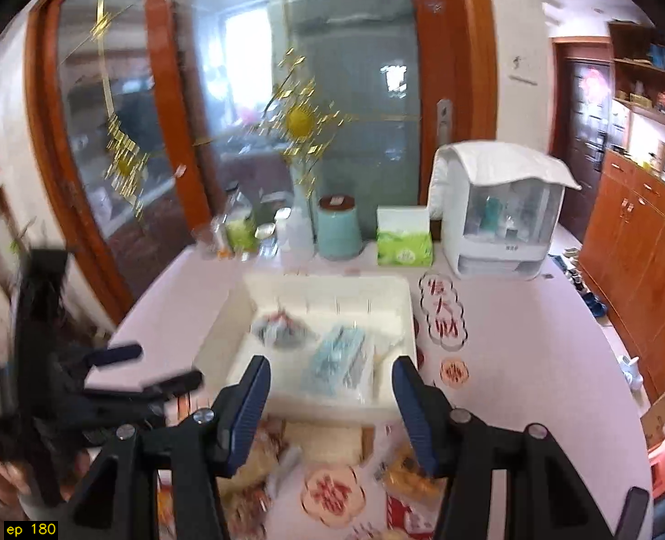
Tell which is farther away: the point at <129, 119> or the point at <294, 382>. point at <129, 119>
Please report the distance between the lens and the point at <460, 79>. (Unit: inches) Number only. 19.1
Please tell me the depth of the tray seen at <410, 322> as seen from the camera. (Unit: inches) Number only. 15.3
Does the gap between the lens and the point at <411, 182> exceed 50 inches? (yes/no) no
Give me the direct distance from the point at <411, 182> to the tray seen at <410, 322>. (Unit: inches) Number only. 16.9
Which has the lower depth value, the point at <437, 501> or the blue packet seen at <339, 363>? point at <437, 501>
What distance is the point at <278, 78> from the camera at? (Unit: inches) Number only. 21.4
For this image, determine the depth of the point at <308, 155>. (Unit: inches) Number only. 25.9
